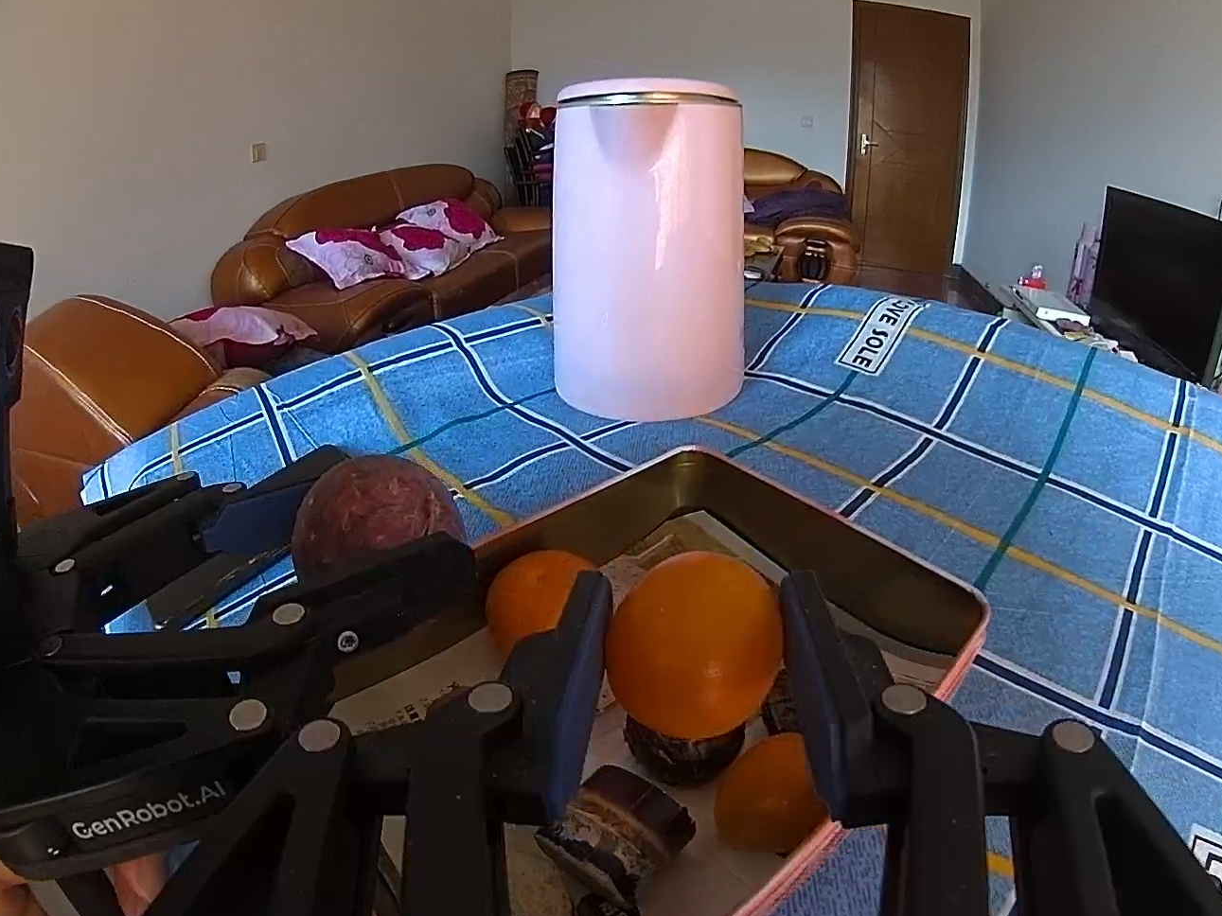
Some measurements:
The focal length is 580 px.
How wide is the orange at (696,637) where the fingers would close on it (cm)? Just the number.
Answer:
3.4
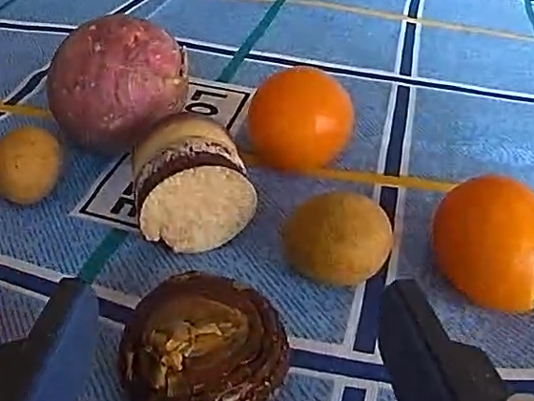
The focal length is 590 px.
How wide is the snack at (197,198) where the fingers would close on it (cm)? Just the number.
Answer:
3.0
